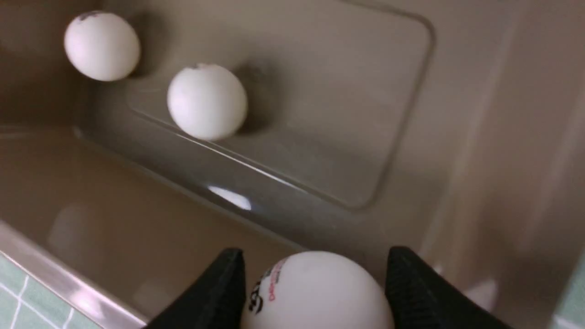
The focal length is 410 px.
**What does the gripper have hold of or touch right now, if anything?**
A round white object with dark markings

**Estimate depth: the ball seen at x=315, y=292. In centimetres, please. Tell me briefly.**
9.9cm, roughly.

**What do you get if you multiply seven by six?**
Forty-two

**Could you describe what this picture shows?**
Dark gripper fingers are around a round white object with dark markings, above a brownish container that has two more round white objects inside.

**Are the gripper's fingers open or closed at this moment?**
The dark fingers are partly open, spread around an object between them.

